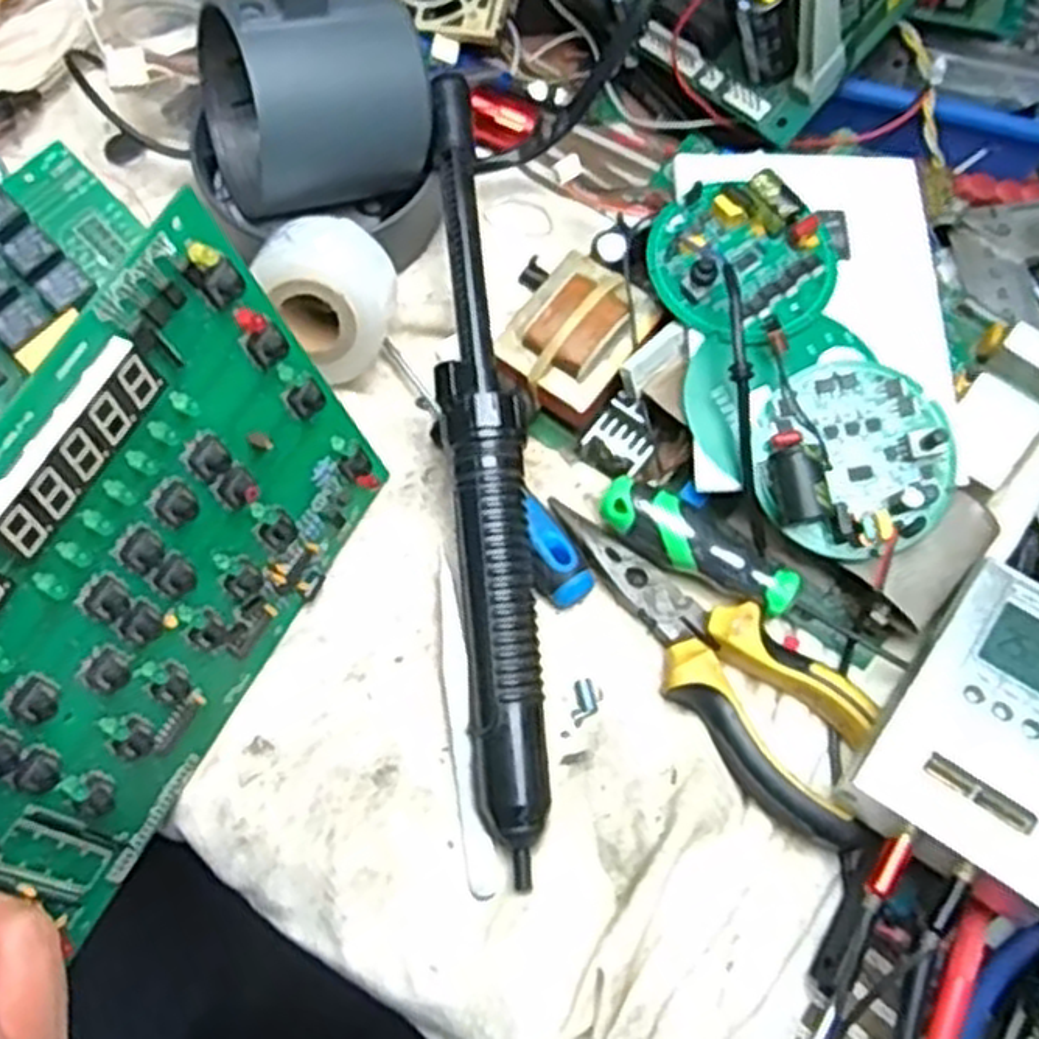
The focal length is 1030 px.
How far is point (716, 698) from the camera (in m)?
0.373
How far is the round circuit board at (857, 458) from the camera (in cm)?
37.5
